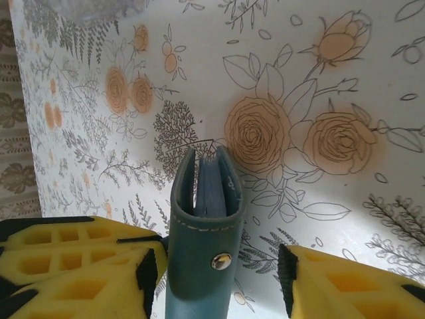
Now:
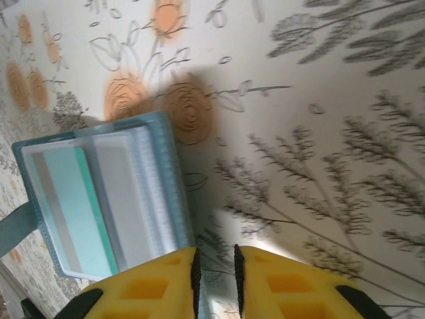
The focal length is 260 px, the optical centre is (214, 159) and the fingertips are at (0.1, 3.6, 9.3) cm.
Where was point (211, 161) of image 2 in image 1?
[361, 195]
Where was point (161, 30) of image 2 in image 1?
[325, 57]
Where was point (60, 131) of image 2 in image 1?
[159, 137]
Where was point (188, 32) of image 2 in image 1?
[363, 64]
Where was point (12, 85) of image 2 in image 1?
[110, 87]
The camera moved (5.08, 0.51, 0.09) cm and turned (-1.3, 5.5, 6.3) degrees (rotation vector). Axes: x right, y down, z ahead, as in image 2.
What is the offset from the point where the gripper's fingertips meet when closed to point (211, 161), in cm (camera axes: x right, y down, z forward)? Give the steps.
In image 1: (361, 195)
Lens distortion: small
With the camera's turn undone = (361, 195) rotated by (1.3, -5.5, -6.3) degrees = (332, 173)
Shift in x = 332 - 211 = 121 px
Pixels from centre = 332 - 214 = 118 px
Depth = (focal length × move right - pixels from centre × move ahead) / shift = (260 × 5.08 - 118 × 0.09) / 121 = (1320.8 - 10.62) / 121 = 1310.18 / 121 = 10.8 cm
Right of the camera = (x - centre x) × depth / focal length = (211 - 214) × 10.8 / 260 = -0.1 cm
Down from the camera = (y - centre y) × depth / focal length = (161 - 159) × 10.8 / 260 = 0.1 cm
From the fingertips = (right, down, depth) - fingertips = (-0.1, 0.1, 10.8) - (0.1, 3.6, 9.3) = (-0.2, -3.5, 1.5) cm
Between the fingers? no
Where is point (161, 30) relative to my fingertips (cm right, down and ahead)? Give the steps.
In image 1: (325, 57)
Lens distortion: small
With the camera's turn undone = (325, 57) rotated by (1.3, -5.5, -6.3) degrees = (286, 44)
Shift in x = 286 - 161 = 125 px
Pixels from centre = 286 - 214 = 72 px
Depth = (focal length × move right - pixels from centre × move ahead) / shift = (260 × 5.08 - 72 × 0.09) / 125 = (1320.8 - 6.48) / 125 = 1314.32 / 125 = 10.5 cm
Right of the camera = (x - centre x) × depth / focal length = (161 - 214) × 10.5 / 260 = -2.1 cm
Down from the camera = (y - centre y) × depth / focal length = (30 - 159) × 10.5 / 260 = -5.2 cm
From the fingertips = (right, down, depth) - fingertips = (-2.1, -5.2, 10.5) - (0.1, 3.6, 9.3) = (-2.2, -8.8, 1.2) cm
Between the fingers? no
